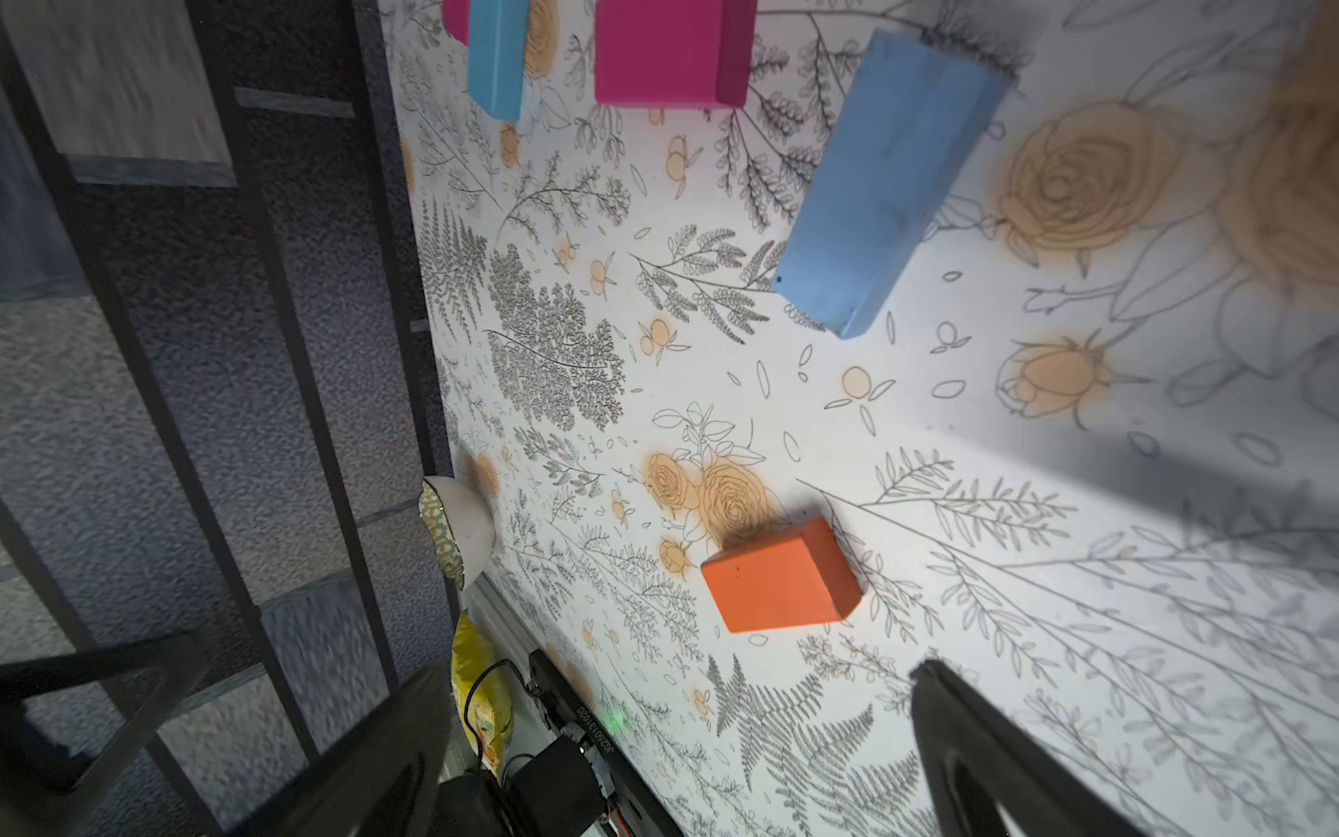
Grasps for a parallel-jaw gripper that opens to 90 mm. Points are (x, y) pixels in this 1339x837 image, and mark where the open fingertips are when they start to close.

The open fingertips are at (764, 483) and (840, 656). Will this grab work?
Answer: Yes

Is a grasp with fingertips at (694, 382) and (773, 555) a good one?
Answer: No

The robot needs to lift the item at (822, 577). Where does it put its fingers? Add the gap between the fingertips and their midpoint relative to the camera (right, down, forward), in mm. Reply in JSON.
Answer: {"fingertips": [[746, 508], [811, 641]], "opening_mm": 53, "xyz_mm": [40, 56, 184]}

